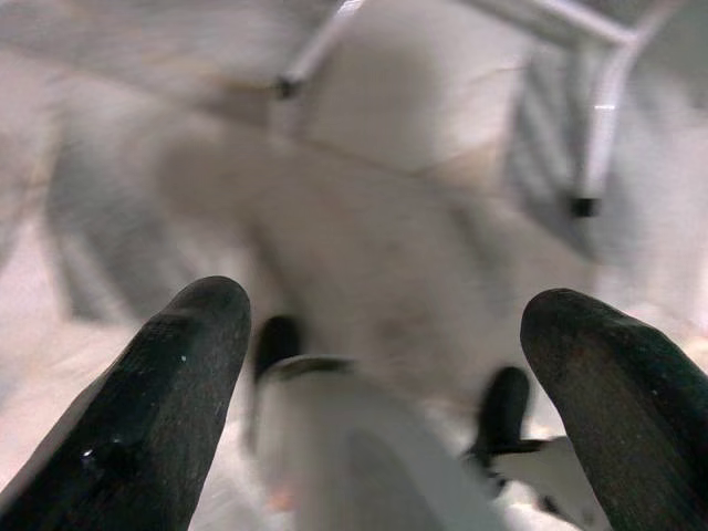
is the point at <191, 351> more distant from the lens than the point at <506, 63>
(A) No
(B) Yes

A

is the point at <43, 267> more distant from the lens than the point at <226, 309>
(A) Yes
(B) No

A

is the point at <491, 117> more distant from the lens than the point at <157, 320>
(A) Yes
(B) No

A

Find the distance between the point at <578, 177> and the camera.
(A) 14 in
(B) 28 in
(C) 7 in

B

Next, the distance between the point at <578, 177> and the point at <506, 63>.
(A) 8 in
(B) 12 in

A

